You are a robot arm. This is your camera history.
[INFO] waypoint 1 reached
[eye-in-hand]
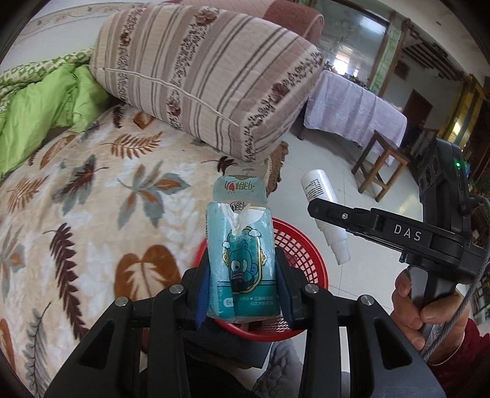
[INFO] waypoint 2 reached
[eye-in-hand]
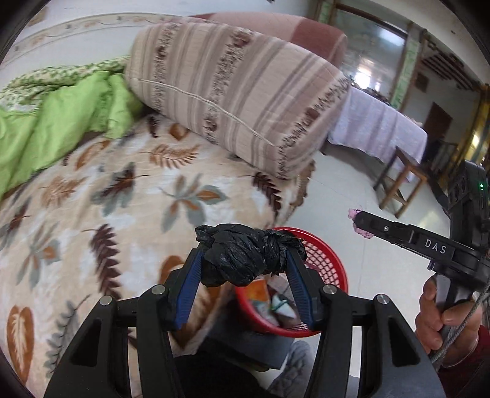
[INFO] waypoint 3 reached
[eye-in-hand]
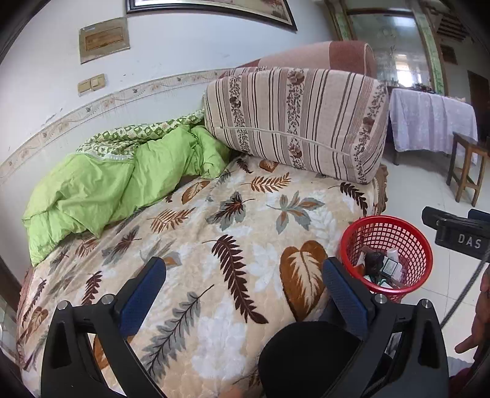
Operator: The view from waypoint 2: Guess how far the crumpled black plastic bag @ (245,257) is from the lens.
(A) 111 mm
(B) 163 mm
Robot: (A)
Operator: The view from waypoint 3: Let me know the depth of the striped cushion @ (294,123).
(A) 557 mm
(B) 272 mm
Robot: (A)
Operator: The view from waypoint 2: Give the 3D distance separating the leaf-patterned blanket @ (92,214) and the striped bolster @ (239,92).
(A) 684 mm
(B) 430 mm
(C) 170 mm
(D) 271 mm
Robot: (B)
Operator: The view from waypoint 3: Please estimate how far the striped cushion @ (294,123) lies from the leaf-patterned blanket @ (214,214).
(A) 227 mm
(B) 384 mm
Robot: (B)
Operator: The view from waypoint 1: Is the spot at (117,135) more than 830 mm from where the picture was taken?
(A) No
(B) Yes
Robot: (A)
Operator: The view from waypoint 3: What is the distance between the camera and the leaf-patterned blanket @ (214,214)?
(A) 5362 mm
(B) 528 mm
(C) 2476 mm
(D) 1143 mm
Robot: (B)
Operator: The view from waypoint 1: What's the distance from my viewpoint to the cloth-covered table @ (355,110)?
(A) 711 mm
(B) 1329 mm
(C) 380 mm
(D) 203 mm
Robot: (B)
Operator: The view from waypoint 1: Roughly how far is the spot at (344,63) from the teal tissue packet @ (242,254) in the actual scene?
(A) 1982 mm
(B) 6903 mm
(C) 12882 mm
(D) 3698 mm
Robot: (D)
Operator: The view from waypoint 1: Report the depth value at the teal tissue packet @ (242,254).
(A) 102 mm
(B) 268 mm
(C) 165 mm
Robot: (A)
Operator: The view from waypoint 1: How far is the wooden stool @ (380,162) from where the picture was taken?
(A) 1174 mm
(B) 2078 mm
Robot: (A)
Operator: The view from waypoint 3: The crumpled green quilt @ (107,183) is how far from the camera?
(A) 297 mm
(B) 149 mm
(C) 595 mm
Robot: (C)
